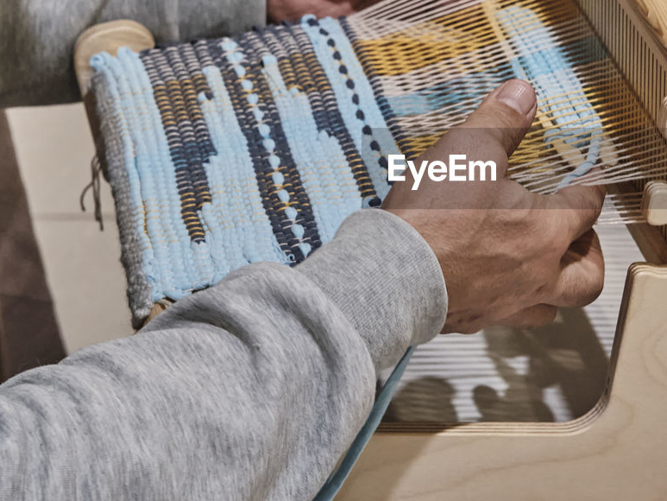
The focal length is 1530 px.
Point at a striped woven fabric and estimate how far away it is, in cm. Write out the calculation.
Position in the image: (235, 153)
Edge pixels: (119, 217), (366, 79)
Apparent size = sqrt((366 - 119)^2 + (217 - 79)^2) = 283 px
Actual size ≈ 18.2 cm
Distance from the camera = focal length * actual size / apparent size = 1530 * 18.2 / 283 = 98.4 cm
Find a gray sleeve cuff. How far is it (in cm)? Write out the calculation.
Position in the image: (381, 282)
Edge pixels: (342, 222), (421, 342)
Apparent size = sqrt((421 - 342)^2 + (342 - 222)^2) = 144 px
Actual size ≈ 7.7 cm
Distance from the camera = focal length * actual size / apparent size = 1530 * 7.7 / 144 = 81.8 cm
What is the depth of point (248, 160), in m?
0.981
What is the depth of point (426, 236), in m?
0.851
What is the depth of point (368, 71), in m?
1.064
